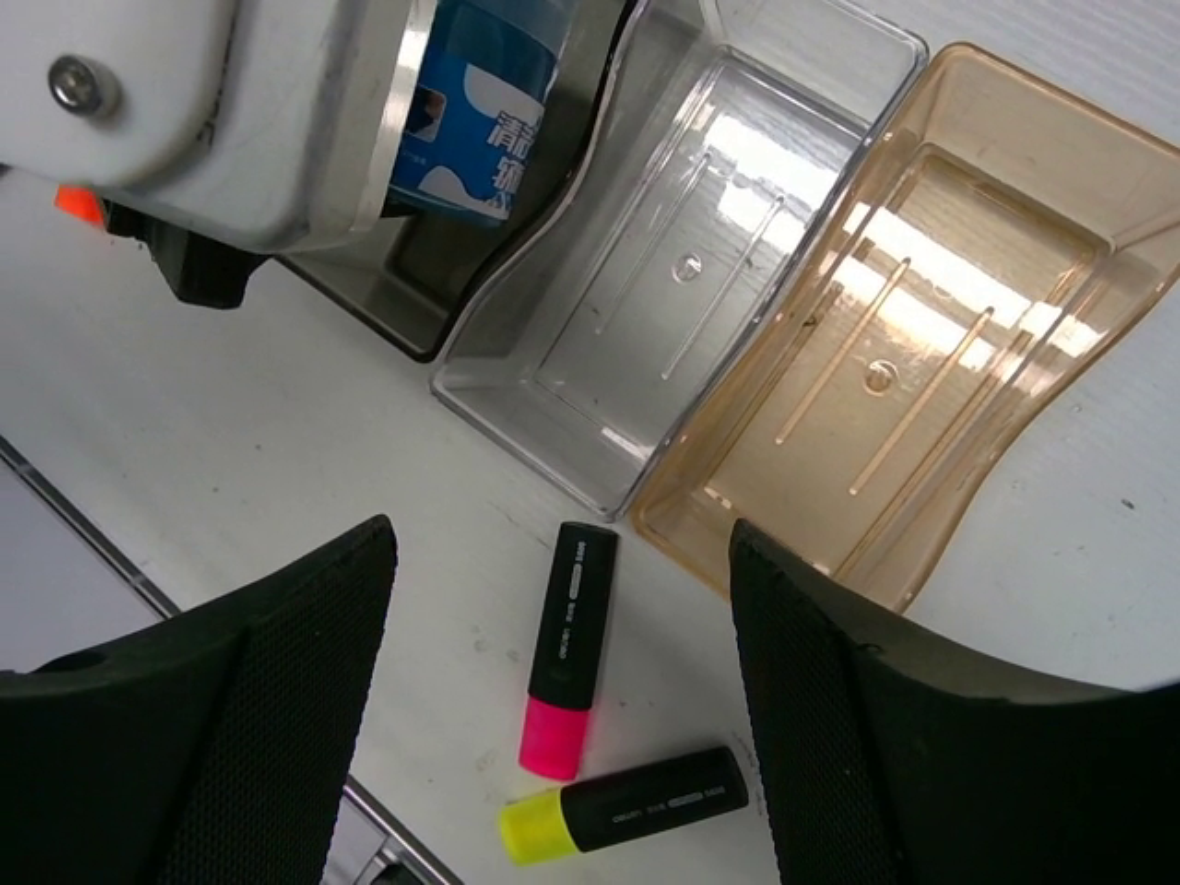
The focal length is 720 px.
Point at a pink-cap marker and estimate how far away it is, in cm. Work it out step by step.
Location: (566, 655)
Edges: (547, 776), (589, 527)
Apparent span = √((589 − 547)² + (776 − 527)²) = 253 px
Real span ≈ 10.4 cm
Distance = focal length × real span ÷ apparent span = 720 × 10.4 ÷ 253 = 29.6 cm
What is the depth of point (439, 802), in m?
0.332
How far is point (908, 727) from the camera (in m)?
0.066
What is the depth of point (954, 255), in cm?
24.7
